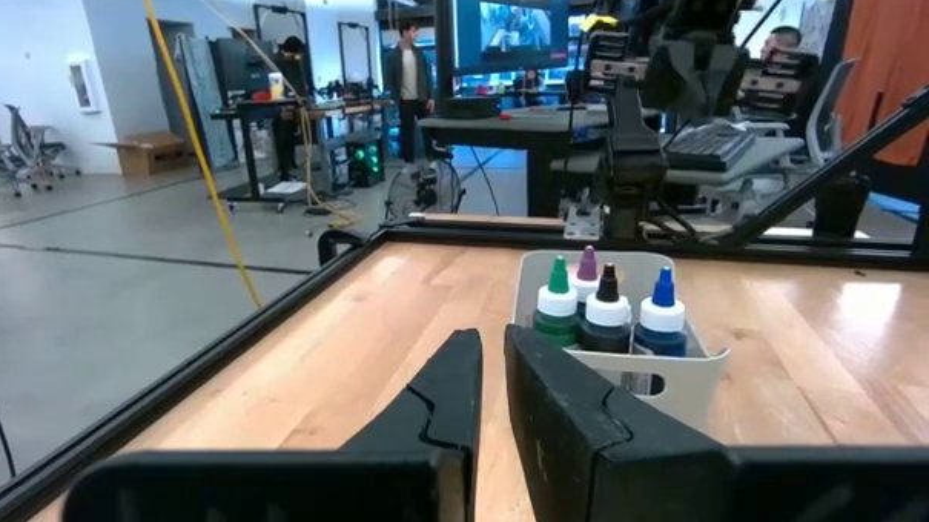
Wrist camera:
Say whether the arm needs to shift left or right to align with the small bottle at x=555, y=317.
right
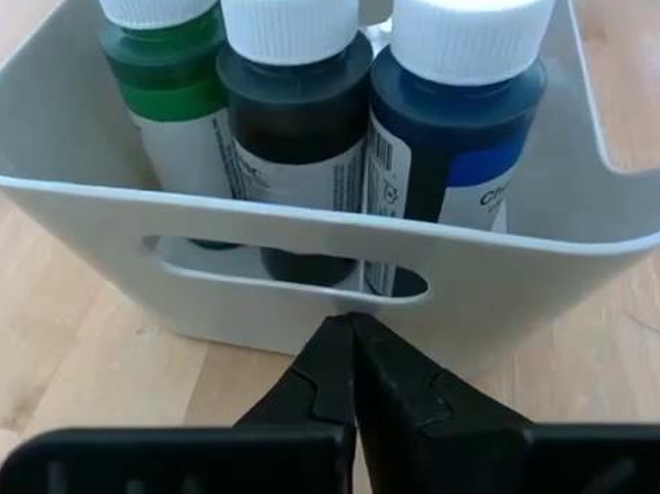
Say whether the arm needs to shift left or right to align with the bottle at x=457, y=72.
right
